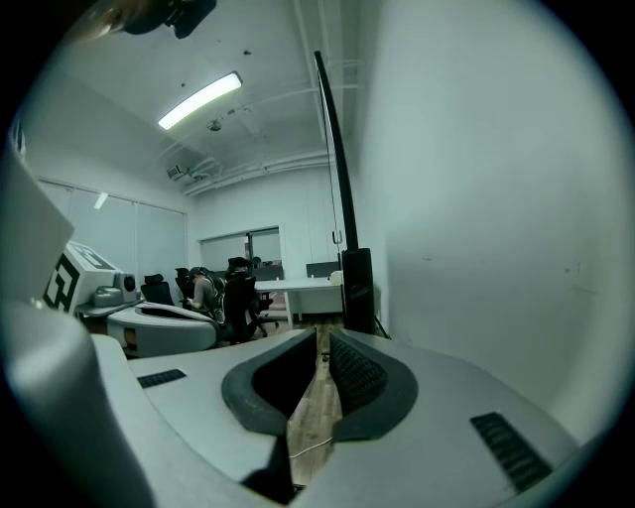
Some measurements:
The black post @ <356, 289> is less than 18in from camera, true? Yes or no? Yes.
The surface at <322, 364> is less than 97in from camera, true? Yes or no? Yes.
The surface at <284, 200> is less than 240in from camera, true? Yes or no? Yes.
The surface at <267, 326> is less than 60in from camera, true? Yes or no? No.
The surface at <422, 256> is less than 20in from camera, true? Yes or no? No.
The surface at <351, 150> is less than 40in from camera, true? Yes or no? No.
